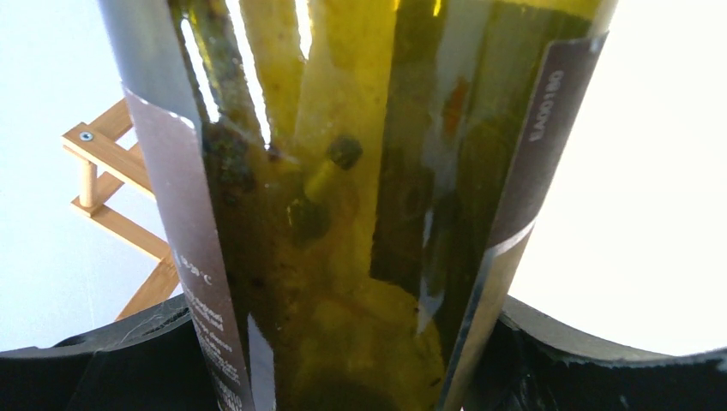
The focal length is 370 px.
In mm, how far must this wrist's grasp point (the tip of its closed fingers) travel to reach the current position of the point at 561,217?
163

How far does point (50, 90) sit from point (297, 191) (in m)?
0.612

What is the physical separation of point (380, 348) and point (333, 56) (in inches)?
1.98

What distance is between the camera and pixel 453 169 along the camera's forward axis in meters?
0.053

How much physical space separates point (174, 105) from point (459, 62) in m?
0.038

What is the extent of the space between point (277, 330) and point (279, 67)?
4.4 cm

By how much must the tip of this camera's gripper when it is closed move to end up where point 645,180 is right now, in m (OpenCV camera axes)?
(0.162, -0.041, 0.055)

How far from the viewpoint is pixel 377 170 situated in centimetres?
5.3

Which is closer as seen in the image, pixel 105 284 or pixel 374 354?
pixel 374 354

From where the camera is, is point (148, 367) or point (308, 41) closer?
point (308, 41)

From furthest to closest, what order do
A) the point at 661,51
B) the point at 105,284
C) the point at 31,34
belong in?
the point at 105,284
the point at 31,34
the point at 661,51

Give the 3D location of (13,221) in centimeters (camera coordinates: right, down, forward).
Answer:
(-46.2, 1.6, 47.4)

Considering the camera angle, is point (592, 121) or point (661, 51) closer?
point (661, 51)

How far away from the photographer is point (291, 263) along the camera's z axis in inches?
2.31

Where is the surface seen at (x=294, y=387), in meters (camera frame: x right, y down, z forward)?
(-0.015, 0.035, 0.072)

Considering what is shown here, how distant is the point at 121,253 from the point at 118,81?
0.253 m

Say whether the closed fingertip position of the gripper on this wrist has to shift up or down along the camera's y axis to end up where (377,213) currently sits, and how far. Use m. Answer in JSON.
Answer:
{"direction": "up", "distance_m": 0.024}

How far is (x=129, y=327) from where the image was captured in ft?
0.264

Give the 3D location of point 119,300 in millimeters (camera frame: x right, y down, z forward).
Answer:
(-384, 142, 561)

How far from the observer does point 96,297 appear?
542 mm

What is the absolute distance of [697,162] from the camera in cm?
18.6

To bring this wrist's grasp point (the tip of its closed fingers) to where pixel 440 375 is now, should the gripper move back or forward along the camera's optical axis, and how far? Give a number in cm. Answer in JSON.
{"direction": "back", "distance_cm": 7.4}

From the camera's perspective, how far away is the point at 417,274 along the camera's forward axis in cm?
6.2

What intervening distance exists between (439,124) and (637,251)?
0.718ft

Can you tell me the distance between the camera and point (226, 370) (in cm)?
7.6

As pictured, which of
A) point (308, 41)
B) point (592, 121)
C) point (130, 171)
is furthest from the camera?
point (130, 171)

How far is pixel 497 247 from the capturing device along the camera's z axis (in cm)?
6.1
